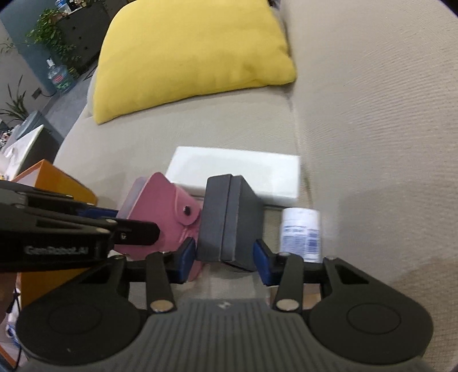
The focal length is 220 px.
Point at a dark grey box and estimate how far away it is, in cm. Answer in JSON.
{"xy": [229, 220], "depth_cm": 14.1}
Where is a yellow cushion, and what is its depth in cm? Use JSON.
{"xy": [189, 54], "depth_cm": 29.9}
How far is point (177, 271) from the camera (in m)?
0.094
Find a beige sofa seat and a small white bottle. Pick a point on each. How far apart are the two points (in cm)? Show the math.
Beige sofa seat: pixel (371, 171), depth ≈ 11.7 cm
Small white bottle: pixel (300, 231), depth ≈ 19.5 cm
Offset in the image plane ≈ 5.6 cm
Depth offset = 19.5 − 11.7 = 7.8 cm
Distance = √(offset in the image plane² + depth offset²) = √(5.6² + 7.8²) = 9.6 cm
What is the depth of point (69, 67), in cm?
194.4
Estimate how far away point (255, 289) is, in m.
0.193
